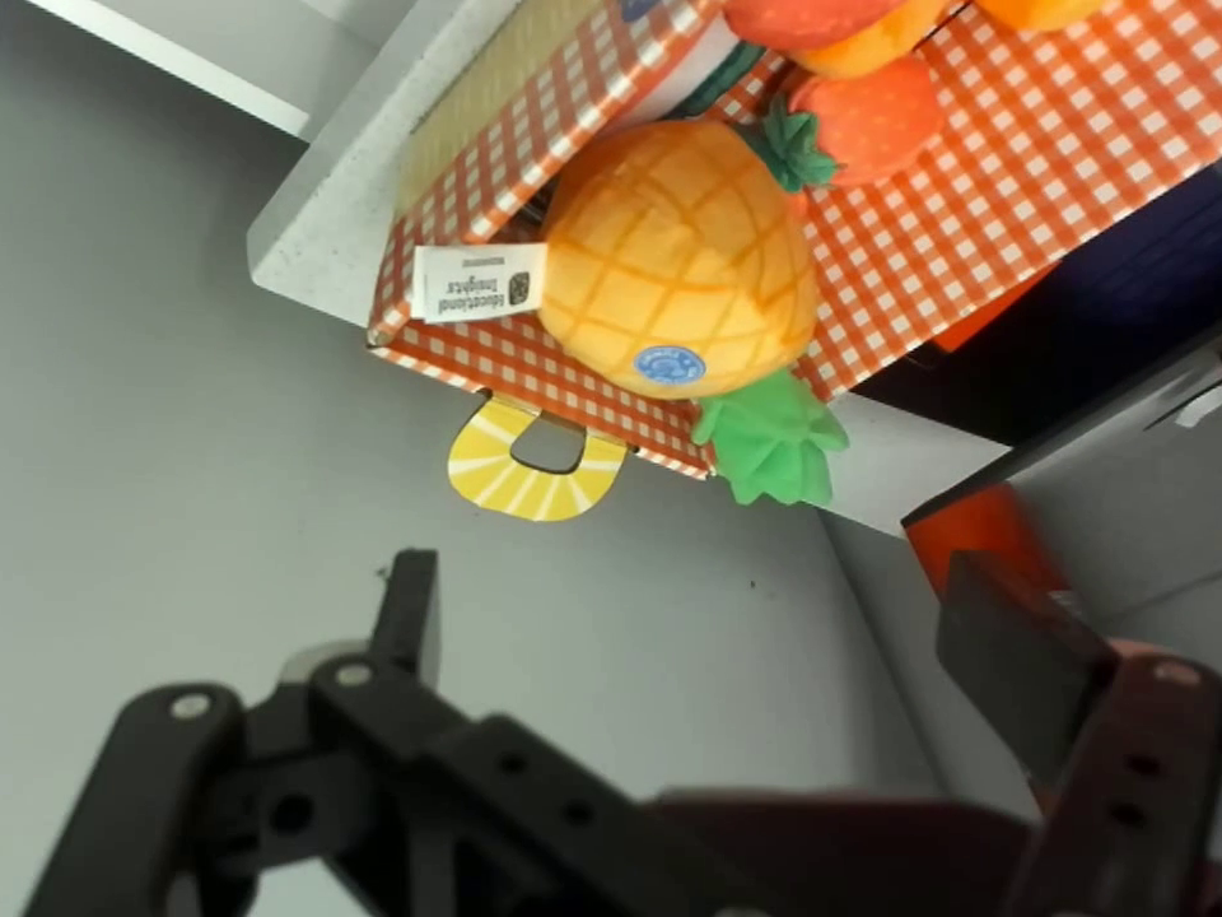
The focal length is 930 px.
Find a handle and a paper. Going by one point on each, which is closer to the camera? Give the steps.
Handle: at (504, 485), depth ≈ 34.5 cm
Paper: at (476, 282), depth ≈ 26.4 cm
Comparison: 26.4 < 34.5
Closer to the camera: paper
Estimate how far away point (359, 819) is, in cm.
11.7
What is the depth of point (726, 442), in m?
0.350
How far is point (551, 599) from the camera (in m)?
0.528
